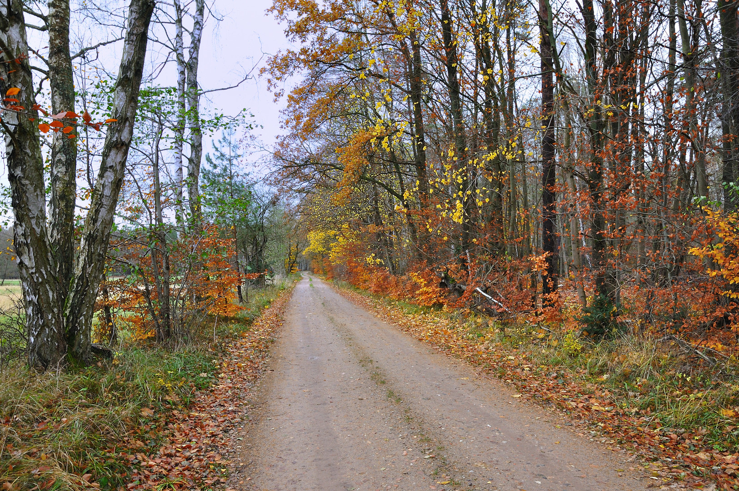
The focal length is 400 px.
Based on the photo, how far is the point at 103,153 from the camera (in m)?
5.48

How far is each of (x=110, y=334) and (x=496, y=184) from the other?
1075 centimetres

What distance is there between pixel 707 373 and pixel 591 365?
60.0 inches

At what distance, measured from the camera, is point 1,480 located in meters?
3.09

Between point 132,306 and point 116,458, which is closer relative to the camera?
point 116,458

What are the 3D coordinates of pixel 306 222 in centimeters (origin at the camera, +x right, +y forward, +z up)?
(-385, 2430, 143)

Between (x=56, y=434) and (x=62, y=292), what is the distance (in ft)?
7.19

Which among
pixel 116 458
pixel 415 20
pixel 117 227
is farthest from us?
pixel 415 20

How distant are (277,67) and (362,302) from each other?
461 inches

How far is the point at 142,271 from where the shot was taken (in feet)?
24.4

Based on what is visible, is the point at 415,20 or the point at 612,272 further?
the point at 415,20

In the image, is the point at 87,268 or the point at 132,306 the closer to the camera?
the point at 87,268

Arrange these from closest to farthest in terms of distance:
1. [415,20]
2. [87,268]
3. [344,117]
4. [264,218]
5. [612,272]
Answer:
1. [87,268]
2. [612,272]
3. [415,20]
4. [344,117]
5. [264,218]

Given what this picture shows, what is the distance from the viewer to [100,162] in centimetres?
560

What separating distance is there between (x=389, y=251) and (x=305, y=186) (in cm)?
641

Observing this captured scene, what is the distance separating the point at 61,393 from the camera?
15.1ft

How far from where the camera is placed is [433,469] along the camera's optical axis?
13.4 ft

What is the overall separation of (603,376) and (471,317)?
4881 mm

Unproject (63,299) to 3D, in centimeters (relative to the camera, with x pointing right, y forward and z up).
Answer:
(-412, 535, -73)

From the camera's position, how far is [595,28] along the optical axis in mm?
8375

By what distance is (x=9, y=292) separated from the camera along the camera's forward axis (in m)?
6.58

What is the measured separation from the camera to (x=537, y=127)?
9.21m

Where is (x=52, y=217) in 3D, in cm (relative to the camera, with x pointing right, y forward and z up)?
(-461, 577, 40)
